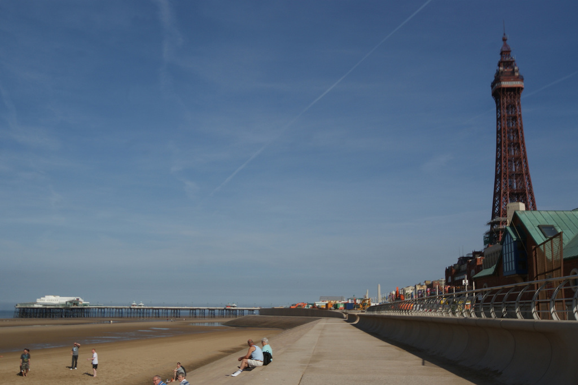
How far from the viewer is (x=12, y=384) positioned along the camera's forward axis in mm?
21656

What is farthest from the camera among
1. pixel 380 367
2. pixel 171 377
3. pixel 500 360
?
pixel 171 377

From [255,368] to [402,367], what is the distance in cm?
458

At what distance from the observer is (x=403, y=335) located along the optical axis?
25.3 meters

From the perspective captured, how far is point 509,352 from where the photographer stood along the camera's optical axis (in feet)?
36.5

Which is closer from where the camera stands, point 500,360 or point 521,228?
point 500,360

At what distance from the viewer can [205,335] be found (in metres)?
59.1

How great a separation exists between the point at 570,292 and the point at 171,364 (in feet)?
71.4

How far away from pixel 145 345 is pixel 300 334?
1557 cm

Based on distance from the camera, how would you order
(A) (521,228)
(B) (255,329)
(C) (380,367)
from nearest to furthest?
(C) (380,367) → (A) (521,228) → (B) (255,329)

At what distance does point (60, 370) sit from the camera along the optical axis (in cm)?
2547

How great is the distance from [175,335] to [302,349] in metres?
40.1

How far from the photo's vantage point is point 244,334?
61.1 metres

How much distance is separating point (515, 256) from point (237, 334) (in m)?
37.1

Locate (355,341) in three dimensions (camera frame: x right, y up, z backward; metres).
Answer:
(3.42, -7.71, -25.31)

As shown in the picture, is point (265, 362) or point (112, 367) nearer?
point (265, 362)

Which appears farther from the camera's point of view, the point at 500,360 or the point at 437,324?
the point at 437,324

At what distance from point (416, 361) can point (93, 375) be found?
16406mm

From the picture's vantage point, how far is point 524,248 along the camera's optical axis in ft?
113

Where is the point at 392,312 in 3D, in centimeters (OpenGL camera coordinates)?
(782, -904, -3709)

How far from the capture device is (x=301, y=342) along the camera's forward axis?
25516 mm

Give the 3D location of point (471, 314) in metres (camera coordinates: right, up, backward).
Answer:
(5.26, -3.53, -14.16)

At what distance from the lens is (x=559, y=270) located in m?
20.6
